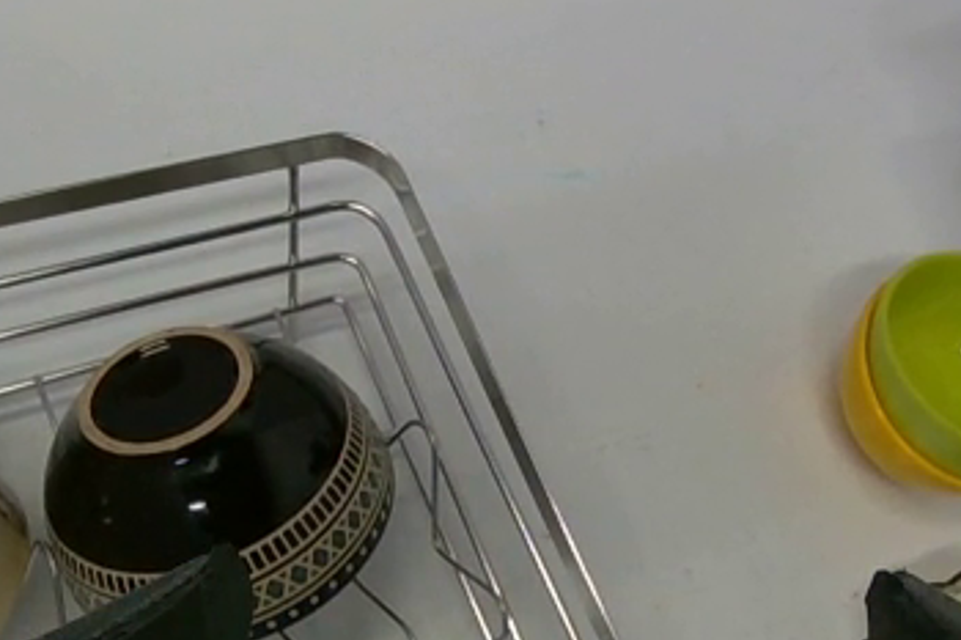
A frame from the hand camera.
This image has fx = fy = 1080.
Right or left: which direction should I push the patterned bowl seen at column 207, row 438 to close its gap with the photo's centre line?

Right

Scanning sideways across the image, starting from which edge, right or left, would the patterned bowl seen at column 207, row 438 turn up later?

Right

